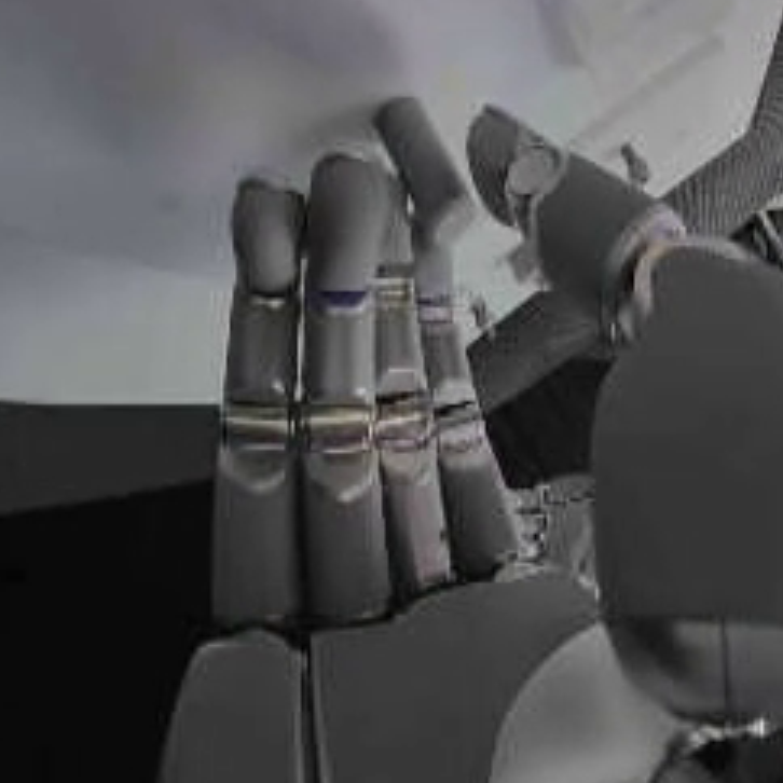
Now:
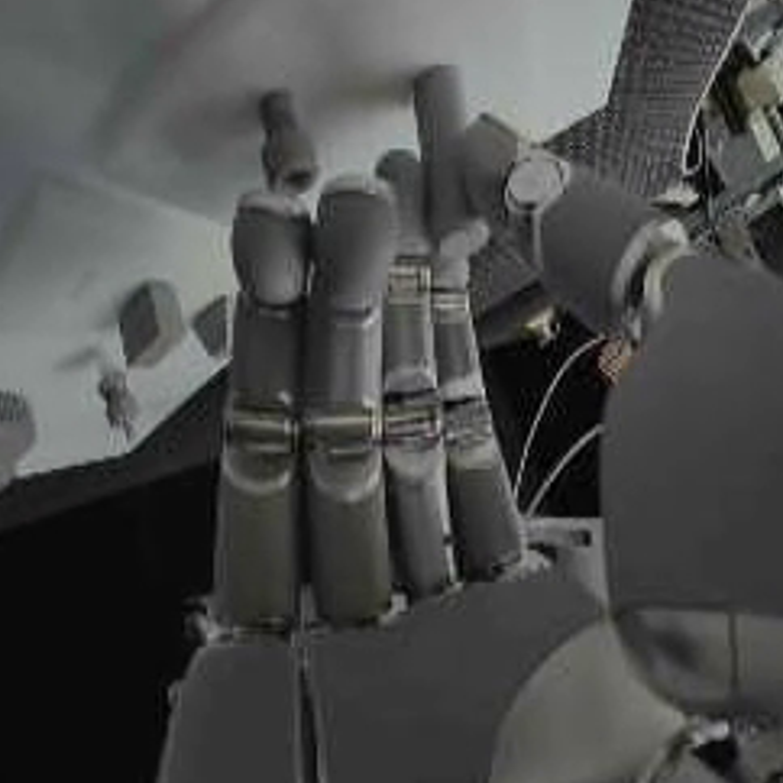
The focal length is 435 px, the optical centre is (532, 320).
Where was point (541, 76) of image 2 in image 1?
[717, 122]
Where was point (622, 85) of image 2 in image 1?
[755, 118]
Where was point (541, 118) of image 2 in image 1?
[713, 144]
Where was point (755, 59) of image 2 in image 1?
out of view
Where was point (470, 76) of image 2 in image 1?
[689, 127]
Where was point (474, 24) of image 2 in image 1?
[697, 103]
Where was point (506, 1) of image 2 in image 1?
[710, 91]
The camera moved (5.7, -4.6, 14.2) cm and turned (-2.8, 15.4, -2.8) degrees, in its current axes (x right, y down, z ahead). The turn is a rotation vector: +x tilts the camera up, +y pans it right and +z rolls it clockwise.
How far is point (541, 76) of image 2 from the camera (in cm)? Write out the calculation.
Same point in image 1: (717, 122)
Lens distortion: too large to triangulate
Depth ≈ 16.8 cm
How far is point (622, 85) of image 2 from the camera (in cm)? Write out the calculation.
Same point in image 1: (755, 118)
Lens distortion: too large to triangulate
Depth ≈ 22.9 cm
